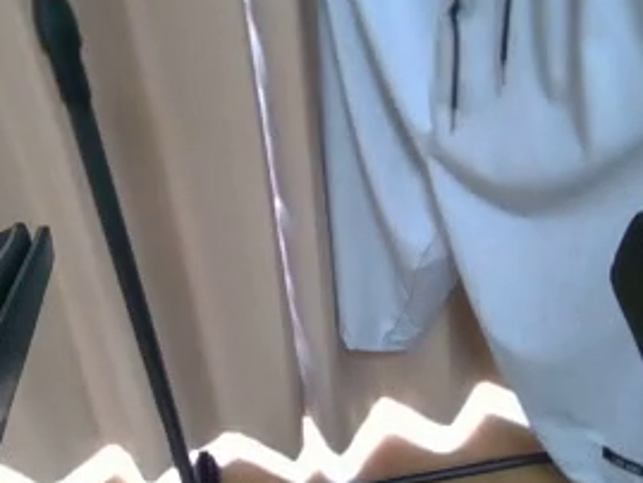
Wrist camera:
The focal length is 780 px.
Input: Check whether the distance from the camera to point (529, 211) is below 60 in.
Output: yes
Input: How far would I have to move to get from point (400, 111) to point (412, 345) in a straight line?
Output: 15.2 in
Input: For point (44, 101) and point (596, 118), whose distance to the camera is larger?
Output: point (44, 101)
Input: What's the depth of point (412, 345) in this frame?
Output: 40.3 in
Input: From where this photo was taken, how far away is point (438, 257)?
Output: 33.2 in
